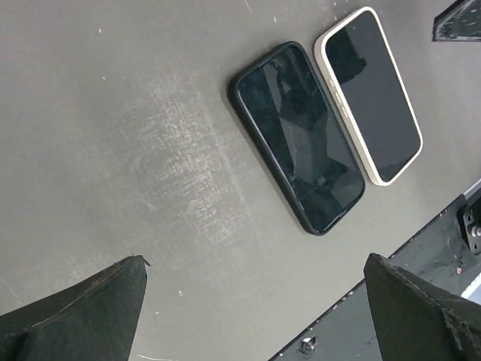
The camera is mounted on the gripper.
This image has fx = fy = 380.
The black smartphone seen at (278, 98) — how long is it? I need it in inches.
Approximately 5.9 inches.
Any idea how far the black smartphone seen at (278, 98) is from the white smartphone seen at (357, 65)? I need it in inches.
Approximately 3.6 inches.
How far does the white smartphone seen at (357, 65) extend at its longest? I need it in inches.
Approximately 6.0 inches.
